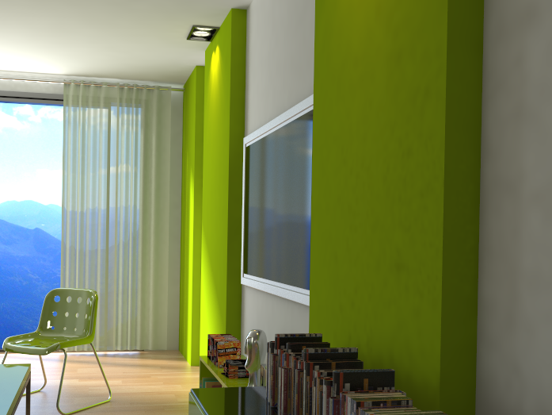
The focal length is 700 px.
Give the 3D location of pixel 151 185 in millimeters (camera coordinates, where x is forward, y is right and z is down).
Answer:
(6835, -1213, -215)

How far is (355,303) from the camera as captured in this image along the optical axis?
2.36m

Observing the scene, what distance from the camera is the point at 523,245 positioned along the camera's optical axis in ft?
5.36

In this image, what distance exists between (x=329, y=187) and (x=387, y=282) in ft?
2.09

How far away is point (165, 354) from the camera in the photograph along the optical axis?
21.9 feet

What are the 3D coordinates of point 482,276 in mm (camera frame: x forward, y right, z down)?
(1796, 525, 176)

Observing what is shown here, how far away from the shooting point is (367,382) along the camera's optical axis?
1.75 meters

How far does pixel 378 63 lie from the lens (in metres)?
2.24

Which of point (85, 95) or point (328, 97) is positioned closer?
point (328, 97)

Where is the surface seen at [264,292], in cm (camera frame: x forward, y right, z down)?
(402, -7, 49)

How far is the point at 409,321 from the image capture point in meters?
1.96

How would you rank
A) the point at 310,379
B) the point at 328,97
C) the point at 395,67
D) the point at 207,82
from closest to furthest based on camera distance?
the point at 310,379
the point at 395,67
the point at 328,97
the point at 207,82

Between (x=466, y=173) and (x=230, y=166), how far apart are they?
9.56 ft

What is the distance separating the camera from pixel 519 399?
1.62 m

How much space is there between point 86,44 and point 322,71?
336 centimetres

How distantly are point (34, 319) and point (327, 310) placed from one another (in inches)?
431

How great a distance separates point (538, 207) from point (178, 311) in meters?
5.70

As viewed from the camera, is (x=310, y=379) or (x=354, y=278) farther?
(x=354, y=278)

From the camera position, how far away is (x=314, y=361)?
2.00 m

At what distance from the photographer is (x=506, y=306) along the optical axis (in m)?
1.69

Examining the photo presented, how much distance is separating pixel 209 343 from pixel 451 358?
8.94 ft

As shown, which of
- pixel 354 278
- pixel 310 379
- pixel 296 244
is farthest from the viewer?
pixel 296 244

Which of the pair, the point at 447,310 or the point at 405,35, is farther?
the point at 405,35
